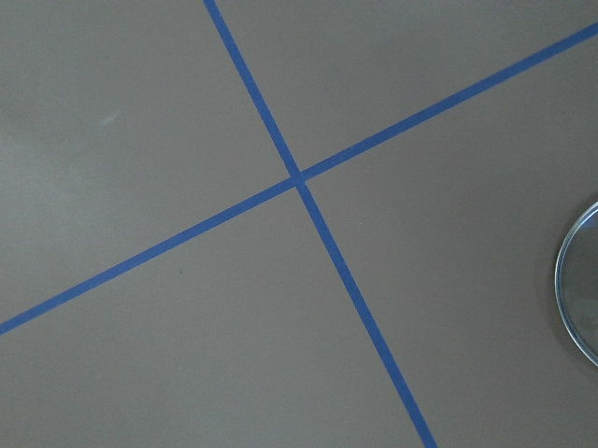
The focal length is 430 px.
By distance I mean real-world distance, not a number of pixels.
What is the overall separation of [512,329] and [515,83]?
0.741 feet

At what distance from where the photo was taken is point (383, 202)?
0.409 m

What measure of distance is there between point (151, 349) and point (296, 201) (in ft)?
0.664

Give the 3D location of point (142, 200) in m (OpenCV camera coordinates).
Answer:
(-0.157, -0.026, 0.436)

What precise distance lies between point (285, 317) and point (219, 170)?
15.8 cm

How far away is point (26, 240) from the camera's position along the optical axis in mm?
447

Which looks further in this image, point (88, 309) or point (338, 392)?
point (88, 309)

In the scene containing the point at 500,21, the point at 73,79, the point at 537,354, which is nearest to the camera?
the point at 537,354

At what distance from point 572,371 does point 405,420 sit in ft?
0.499

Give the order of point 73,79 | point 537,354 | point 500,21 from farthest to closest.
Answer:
point 73,79, point 500,21, point 537,354

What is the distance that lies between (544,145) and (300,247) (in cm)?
24.3

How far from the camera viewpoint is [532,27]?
0.405m

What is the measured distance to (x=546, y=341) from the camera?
383 millimetres

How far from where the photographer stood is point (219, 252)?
423mm

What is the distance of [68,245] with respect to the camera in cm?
44.1

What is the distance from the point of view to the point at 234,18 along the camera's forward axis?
1.442 ft

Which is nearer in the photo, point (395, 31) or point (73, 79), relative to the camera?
point (395, 31)

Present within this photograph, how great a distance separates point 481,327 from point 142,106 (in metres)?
0.392

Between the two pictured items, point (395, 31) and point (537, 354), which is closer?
point (537, 354)

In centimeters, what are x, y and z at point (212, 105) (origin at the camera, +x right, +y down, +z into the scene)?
(-8.7, -12.0, 43.5)

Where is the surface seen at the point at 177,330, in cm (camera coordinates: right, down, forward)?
(-11.8, 10.2, 42.2)

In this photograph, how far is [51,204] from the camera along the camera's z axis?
0.447 metres

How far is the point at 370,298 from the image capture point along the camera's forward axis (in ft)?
1.323
